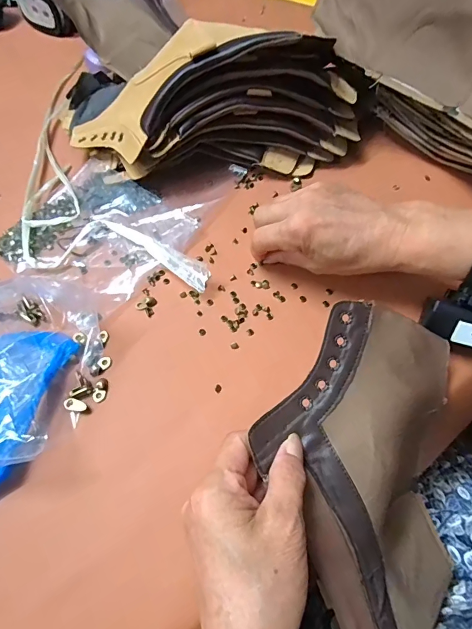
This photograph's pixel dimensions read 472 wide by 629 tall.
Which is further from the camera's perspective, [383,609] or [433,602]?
[433,602]

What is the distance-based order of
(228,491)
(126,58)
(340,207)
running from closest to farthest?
(228,491), (340,207), (126,58)

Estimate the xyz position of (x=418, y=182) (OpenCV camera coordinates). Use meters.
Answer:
(0.185, -0.133, 0.396)

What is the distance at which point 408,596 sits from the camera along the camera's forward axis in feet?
0.885

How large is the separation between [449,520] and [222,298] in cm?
28.4

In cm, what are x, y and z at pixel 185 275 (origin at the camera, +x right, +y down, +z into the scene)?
(-4.3, -3.3, 33.4)

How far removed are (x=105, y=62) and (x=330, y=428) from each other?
0.487 metres

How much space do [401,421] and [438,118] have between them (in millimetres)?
287

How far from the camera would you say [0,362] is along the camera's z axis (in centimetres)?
31.5

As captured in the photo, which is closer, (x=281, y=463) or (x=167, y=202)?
(x=281, y=463)

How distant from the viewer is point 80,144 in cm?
41.8

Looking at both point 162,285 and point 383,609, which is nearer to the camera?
point 383,609

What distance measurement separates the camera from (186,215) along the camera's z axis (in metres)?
0.381

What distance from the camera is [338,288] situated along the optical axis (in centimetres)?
33.7

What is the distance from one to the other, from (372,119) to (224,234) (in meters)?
0.200

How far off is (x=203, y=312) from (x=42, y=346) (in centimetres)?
13.4

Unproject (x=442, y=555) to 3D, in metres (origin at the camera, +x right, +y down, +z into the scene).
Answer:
(0.163, 0.190, 0.310)

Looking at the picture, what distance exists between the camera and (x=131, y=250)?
14.37 inches

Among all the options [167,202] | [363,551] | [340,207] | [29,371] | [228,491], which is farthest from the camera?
[167,202]

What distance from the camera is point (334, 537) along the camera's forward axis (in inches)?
9.26

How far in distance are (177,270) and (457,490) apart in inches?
13.49

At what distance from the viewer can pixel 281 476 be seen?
8.59 inches

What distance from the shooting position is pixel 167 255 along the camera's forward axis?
0.343 meters
